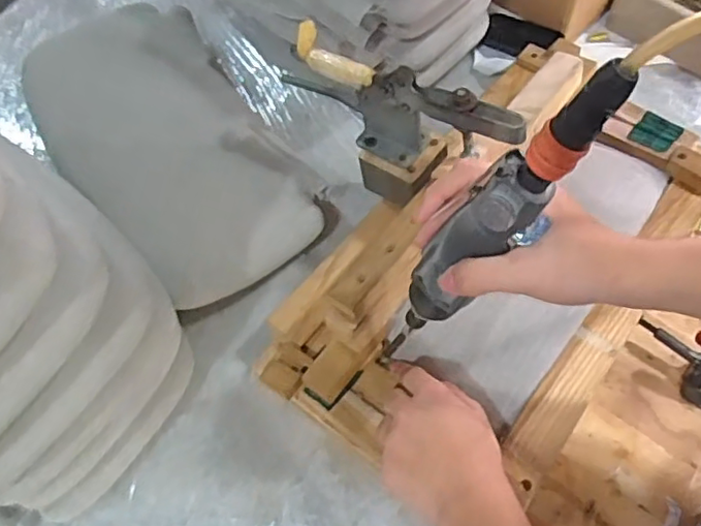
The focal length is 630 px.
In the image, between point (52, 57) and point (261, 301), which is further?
point (52, 57)

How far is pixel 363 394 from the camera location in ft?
1.95

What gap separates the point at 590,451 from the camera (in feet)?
1.94

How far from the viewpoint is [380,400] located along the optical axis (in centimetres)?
58.4

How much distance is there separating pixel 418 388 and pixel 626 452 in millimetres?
227

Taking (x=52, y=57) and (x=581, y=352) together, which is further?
(x=52, y=57)

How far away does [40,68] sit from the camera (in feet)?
2.55

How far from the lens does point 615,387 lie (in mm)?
617

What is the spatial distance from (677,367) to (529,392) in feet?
0.57

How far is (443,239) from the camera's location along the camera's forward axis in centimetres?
42.9

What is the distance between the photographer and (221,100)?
0.79m

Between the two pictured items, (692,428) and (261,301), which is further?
(261,301)

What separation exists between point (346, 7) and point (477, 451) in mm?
468

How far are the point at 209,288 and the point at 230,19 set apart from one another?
1.566 feet

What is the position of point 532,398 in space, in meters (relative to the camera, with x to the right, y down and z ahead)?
(0.168, 0.125, 0.576)

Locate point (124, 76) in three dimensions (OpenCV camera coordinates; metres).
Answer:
(-0.275, -0.228, 0.800)

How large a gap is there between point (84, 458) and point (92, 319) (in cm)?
16.2

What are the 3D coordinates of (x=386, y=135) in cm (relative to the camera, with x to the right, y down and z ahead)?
(3.8, -13.3, 65.8)

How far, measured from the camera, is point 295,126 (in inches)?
33.54

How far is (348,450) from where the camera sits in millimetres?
627

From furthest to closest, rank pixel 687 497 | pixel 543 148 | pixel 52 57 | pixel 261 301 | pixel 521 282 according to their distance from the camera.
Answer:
pixel 52 57
pixel 261 301
pixel 687 497
pixel 521 282
pixel 543 148

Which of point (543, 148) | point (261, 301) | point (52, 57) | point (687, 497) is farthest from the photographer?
point (52, 57)

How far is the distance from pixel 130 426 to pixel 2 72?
614 mm
